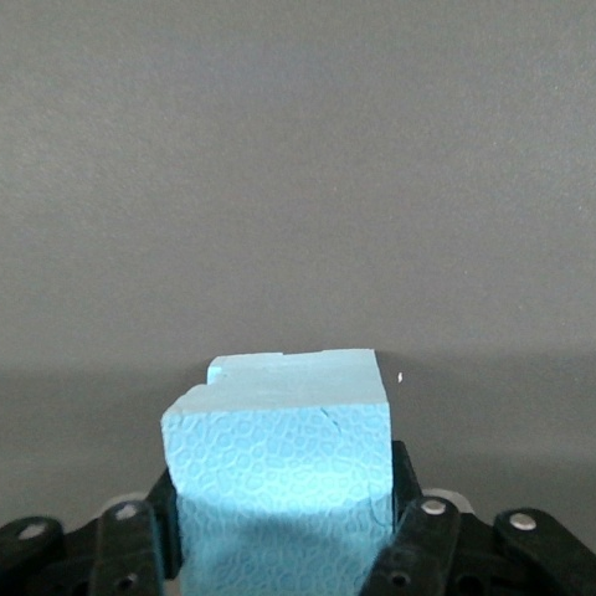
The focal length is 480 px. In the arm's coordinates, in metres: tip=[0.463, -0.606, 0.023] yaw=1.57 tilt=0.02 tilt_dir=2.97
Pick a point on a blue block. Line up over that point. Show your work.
Blue block: pixel (278, 478)
Spot straight below the gripper: (295, 485)
Gap right in the image ≈ -0.002 m
Gap up in the image ≈ 0.018 m
Image right, in the arm's axes = (cos(yaw), sin(yaw)) = (cos(1.57), sin(1.57)) = (0.001, 1.000)
Image up, in the arm's axes = (-sin(yaw), cos(yaw)) = (-1.000, 0.001)
Move = gap right × image right + gap up × image up = -0.002 × (0.001, 1.000) + 0.018 × (-1.000, 0.001) = (-0.018, -0.002) m
Target = tip + move = (0.463, -0.606) + (-0.018, -0.002) = (0.445, -0.608) m
Distance to move = √((-0.018)² + (-0.002)²) = 0.018 m
Lined up to begin with (within 0.02 m)? 0.018 < 0.02, so yes
